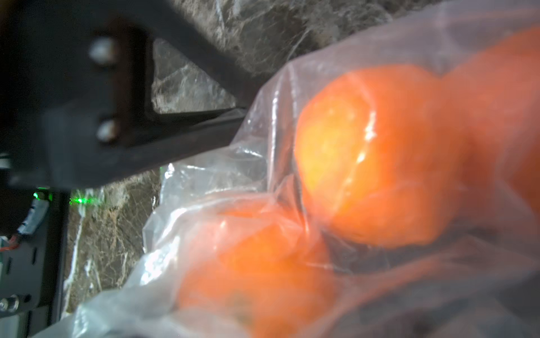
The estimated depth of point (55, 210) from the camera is 20.0 centimeters.
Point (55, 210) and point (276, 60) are 26.9 centimeters apart.
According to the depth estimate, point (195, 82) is 18.6 centimeters from the camera.
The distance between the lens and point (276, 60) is 16.3 centimeters.
